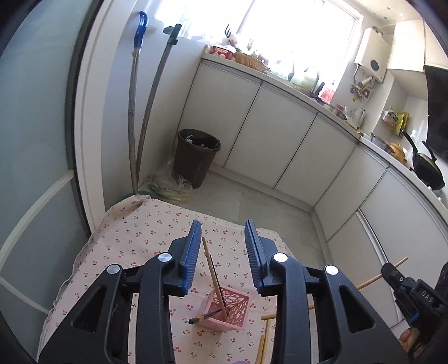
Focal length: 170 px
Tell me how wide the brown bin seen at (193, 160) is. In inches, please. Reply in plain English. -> The brown bin seen at (193, 160) is roughly 8.4 in across.
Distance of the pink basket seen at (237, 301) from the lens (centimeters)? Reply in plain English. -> The pink basket seen at (237, 301) has a depth from the camera of 29.2 cm.
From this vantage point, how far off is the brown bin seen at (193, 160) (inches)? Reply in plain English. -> Seen from the camera, the brown bin seen at (193, 160) lies at a depth of 35.7 in.
